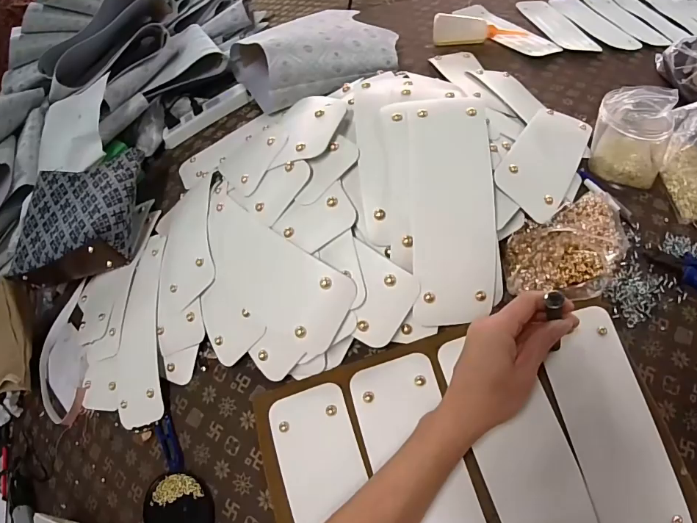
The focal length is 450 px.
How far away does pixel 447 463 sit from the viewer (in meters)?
0.332

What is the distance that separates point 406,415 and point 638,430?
226 millimetres

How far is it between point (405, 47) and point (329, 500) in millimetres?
820

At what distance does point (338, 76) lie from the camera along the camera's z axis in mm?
741

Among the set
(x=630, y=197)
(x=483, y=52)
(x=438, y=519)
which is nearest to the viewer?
(x=438, y=519)

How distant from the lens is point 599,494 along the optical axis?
31.1 cm

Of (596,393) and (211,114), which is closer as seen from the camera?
(596,393)

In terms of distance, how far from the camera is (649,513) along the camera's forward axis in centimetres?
28.2

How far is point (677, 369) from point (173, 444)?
1.901 ft

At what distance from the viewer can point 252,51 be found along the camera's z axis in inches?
34.33

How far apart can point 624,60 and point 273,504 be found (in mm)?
924

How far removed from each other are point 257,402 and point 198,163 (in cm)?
46.3

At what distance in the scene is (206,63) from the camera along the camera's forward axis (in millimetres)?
838

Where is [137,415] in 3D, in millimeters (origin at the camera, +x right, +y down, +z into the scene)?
(-281, 175, 509)

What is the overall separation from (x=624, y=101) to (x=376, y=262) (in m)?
0.358

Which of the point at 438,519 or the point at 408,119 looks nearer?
the point at 438,519

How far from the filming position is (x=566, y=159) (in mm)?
515

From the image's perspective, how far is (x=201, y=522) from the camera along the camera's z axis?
42.0 cm

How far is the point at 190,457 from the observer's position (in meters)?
0.472

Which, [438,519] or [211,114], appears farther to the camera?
[211,114]

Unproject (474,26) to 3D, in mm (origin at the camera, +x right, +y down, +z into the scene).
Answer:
(208, -465, 771)

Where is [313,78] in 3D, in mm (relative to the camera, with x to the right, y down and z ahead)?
(-75, -306, 720)

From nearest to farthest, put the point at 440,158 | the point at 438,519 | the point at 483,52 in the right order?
the point at 438,519 → the point at 440,158 → the point at 483,52
